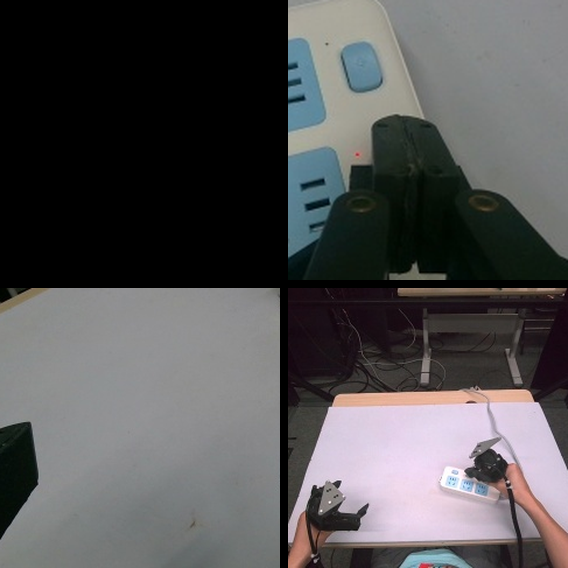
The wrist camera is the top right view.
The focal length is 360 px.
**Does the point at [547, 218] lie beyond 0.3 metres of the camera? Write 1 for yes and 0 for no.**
0

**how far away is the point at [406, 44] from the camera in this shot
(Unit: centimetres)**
Around 15.9 centimetres

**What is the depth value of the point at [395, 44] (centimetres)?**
Around 12.5 centimetres

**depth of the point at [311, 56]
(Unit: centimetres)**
Around 11.9 centimetres

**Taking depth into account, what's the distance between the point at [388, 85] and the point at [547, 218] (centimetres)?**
Around 7.9 centimetres

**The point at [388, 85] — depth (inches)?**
Around 4.7 inches

